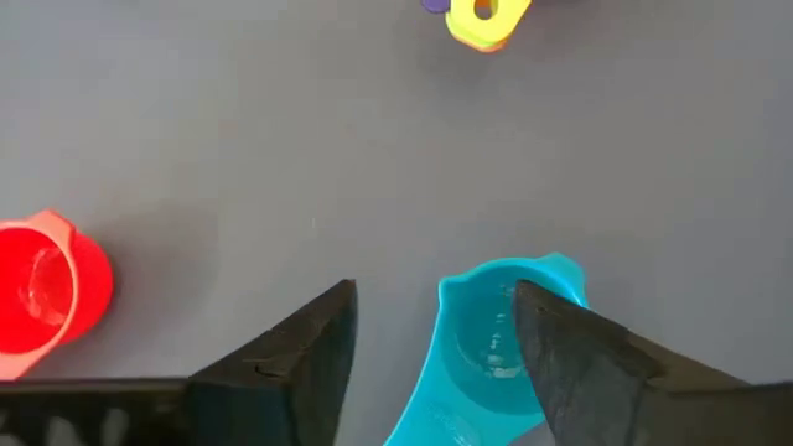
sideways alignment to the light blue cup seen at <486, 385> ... right 0.030 m
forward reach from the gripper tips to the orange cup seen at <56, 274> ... 0.082 m
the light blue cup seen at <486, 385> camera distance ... 0.188 m
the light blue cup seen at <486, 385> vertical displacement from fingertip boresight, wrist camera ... down 0.079 m
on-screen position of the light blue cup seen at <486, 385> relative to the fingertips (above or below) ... below
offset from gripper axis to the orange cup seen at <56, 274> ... left 0.183 m, then down 0.035 m
